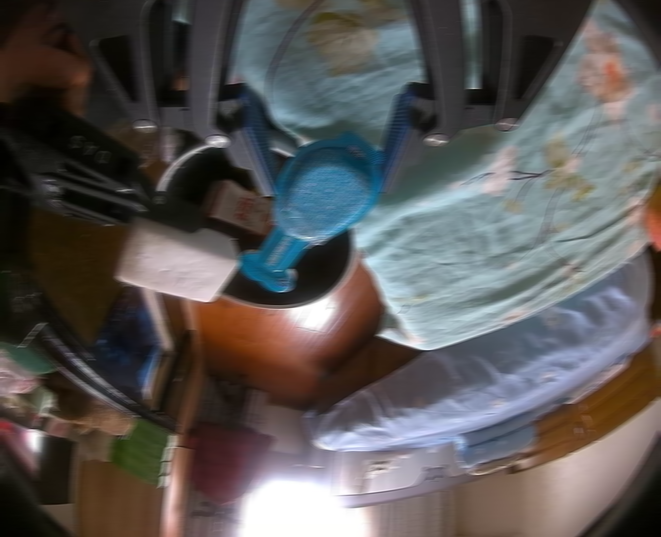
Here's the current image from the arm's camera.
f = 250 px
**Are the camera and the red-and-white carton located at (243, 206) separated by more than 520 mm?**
No.

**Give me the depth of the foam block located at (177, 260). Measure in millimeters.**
138

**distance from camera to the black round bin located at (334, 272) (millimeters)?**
256

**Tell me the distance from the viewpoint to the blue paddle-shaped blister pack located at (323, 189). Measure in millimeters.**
109

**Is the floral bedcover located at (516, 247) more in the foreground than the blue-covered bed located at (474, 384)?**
Yes.

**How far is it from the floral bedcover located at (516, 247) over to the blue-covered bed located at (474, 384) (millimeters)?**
454

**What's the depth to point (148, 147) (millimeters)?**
399

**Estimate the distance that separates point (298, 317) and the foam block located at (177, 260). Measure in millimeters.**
1018

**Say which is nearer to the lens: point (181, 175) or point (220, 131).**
point (220, 131)

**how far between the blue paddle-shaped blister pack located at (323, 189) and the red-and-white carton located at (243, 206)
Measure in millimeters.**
211

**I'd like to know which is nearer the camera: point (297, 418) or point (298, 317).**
point (298, 317)

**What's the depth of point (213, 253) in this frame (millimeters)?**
151

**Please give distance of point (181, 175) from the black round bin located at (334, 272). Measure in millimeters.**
181

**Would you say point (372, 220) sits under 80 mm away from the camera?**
No.

